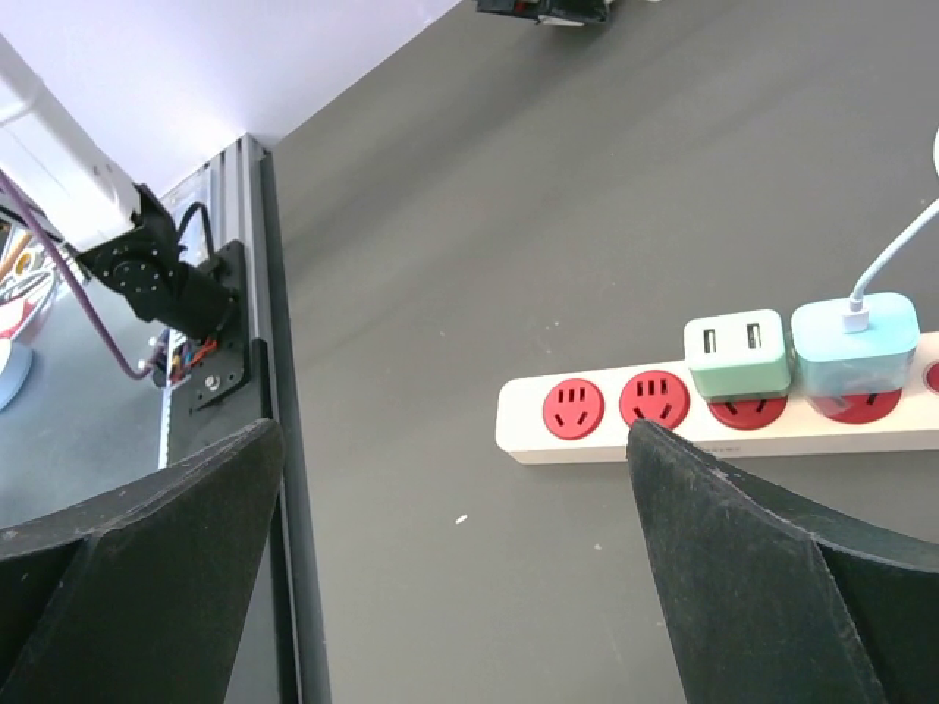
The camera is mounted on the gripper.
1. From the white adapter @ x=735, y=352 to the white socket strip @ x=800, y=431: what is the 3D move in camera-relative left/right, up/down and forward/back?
right: 0.039 m; down: 0.037 m; forward: 0.018 m
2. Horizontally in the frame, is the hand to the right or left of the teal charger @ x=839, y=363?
left
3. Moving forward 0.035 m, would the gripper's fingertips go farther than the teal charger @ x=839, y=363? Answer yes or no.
no
